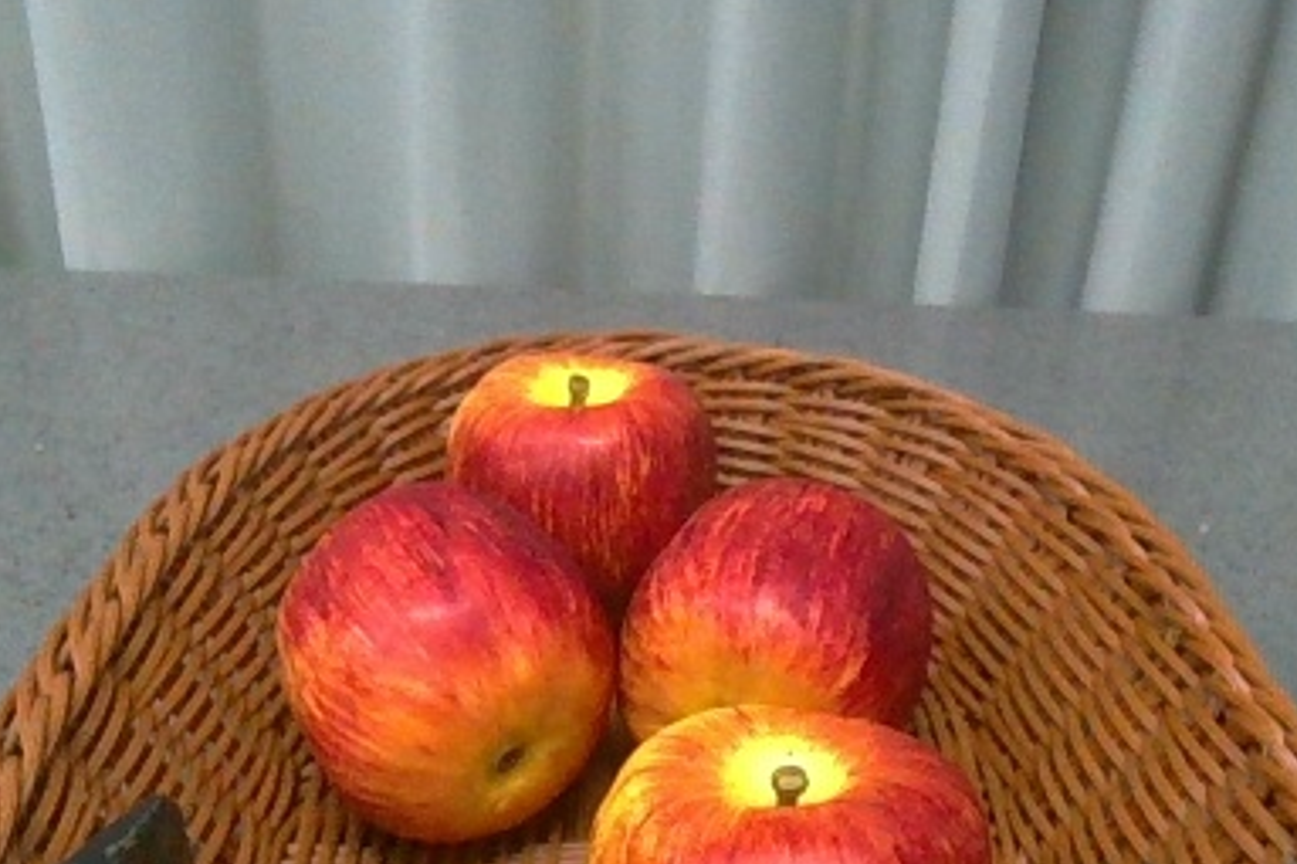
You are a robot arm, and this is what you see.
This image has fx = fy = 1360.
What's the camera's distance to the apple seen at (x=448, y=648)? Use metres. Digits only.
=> 0.262
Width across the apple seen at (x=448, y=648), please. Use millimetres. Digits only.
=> 65
